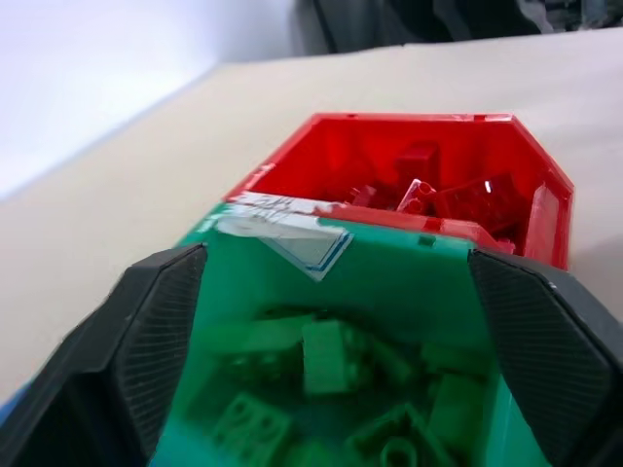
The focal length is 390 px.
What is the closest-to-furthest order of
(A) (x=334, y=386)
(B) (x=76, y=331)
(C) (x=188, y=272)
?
(B) (x=76, y=331) < (C) (x=188, y=272) < (A) (x=334, y=386)

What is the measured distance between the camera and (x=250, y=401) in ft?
0.57

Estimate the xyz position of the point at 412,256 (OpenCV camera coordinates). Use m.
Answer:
(0.043, 0.010, 0.165)

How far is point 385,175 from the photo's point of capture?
27.1cm

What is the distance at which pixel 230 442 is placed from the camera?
158mm

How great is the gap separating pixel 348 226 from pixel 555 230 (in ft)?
0.36

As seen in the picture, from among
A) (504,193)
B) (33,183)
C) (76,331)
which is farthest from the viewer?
(33,183)

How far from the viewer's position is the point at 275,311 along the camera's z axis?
21.0 cm

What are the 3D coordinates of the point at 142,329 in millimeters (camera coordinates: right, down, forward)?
(-29, 16, 65)

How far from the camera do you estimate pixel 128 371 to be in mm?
60

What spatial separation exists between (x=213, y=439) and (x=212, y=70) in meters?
0.73

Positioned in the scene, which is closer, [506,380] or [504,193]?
[506,380]

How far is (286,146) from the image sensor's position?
25.3 cm

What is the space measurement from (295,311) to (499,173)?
14.7 centimetres

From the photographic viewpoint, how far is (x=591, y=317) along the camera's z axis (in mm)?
63

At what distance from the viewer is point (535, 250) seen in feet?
0.56

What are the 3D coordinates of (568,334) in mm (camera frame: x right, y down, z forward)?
(43, 17, 64)

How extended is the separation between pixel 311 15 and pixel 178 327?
956 mm

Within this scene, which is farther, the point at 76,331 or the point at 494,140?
the point at 494,140

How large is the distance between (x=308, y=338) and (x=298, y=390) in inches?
1.06

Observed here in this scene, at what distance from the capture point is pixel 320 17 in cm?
89.2

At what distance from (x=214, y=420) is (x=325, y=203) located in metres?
0.11

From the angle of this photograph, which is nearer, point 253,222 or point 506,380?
point 506,380
